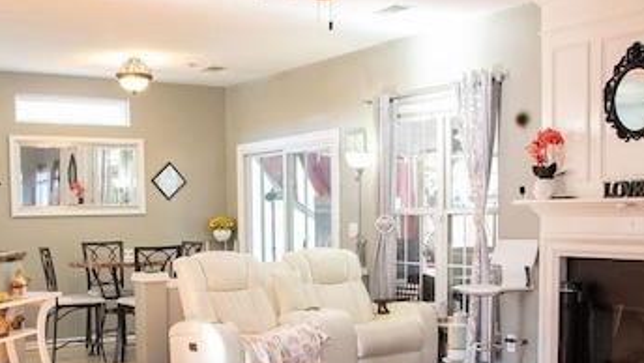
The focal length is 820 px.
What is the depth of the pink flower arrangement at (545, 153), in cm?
553.5
